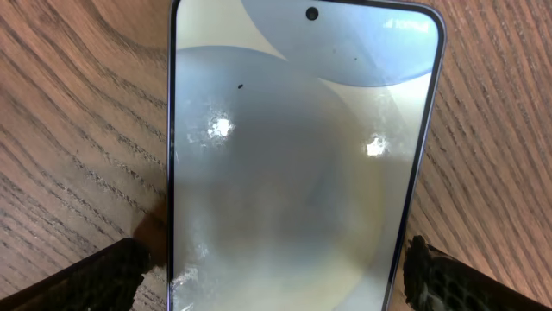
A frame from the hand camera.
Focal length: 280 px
Input: Distance between end-effector fingertips and the phone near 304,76?
Output: About 59 millimeters.
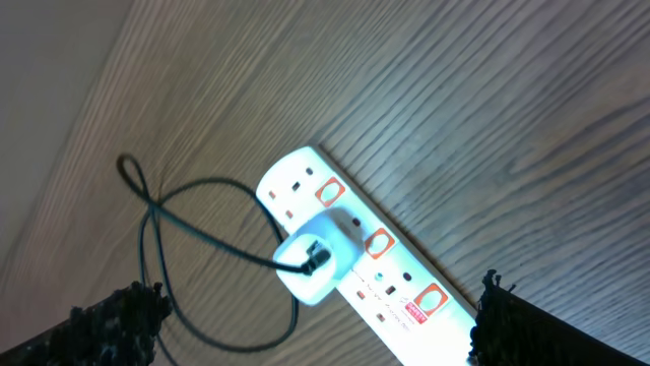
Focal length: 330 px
Input: Distance between end-effector fingertips and the plug near 321,245?
Output: About 134 millimeters.
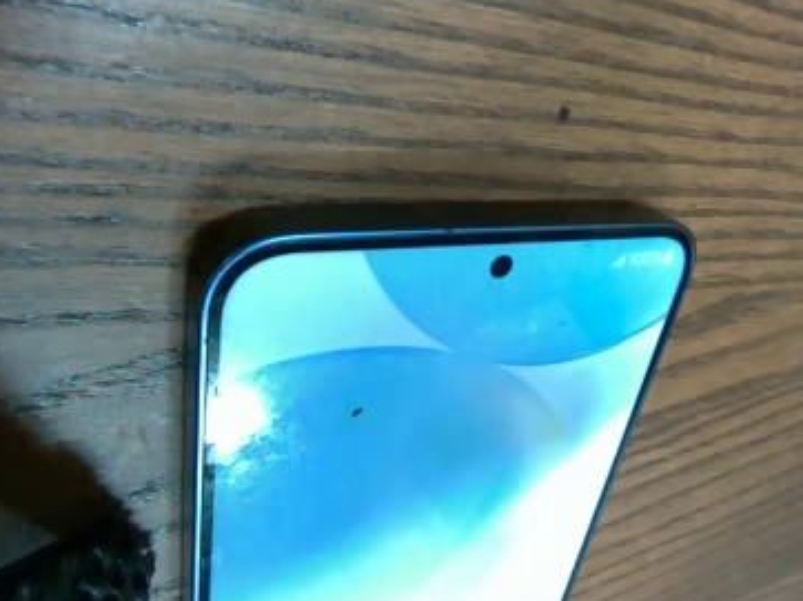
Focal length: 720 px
Input: Distance between end-effector fingertips and the phone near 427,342?
Output: About 29 millimeters.
